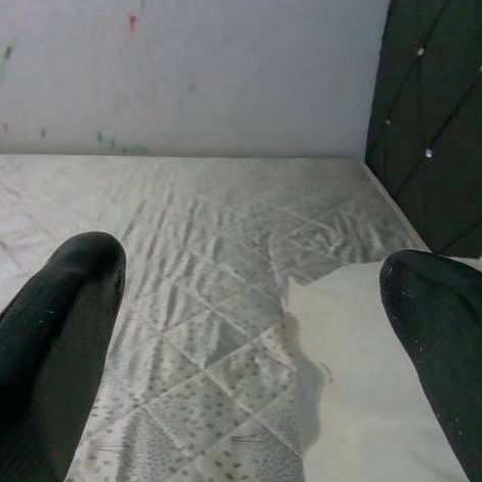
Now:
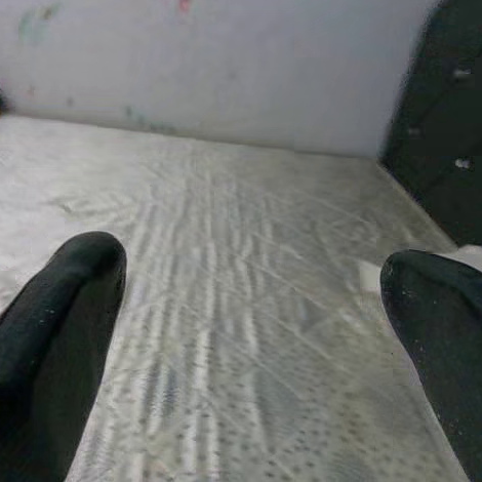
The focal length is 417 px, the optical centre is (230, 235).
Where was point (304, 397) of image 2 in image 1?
[184, 441]
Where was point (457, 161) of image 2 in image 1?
[427, 151]
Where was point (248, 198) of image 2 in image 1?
[201, 214]
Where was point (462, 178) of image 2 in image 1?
[430, 170]
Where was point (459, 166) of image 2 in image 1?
[429, 156]
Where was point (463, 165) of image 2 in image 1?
[431, 155]
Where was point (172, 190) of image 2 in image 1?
[122, 213]
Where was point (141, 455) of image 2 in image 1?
out of view
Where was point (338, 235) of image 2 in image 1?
[291, 246]
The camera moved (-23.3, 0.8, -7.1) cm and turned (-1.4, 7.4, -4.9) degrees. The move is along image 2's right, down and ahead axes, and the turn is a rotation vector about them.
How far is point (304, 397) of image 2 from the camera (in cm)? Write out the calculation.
In image 1: (184, 441)
Lens distortion: small
With the camera's turn undone = (184, 441) rotated by (1.4, -7.4, 4.9) degrees = (112, 427)
Parallax in x = 112 - 304 = -192 px
Pixels from centre = 112 - 230 = -118 px
Depth = (focal length · move right - pixels from centre · move ahead) / parallax = (417 · (-23.3) - (-118) · (-7.1)) / (-192) = (-9716.1 - 837.8) / (-192) = -10553.9 / (-192) = 55.0 cm
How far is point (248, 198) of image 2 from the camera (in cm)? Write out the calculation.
In image 1: (201, 214)
Lens distortion: small
With the camera's turn undone = (201, 214) rotated by (1.4, -7.4, 4.9) degrees = (148, 199)
Parallax in x = 148 - 248 = -100 px
Pixels from centre = 148 - 230 = -82 px
Depth = (focal length · move right - pixels from centre · move ahead) / parallax = (417 · (-23.3) - (-82) · (-7.1)) / (-100) = (-9716.1 - 582.2) / (-100) = -10298.3 / (-100) = 103.0 cm
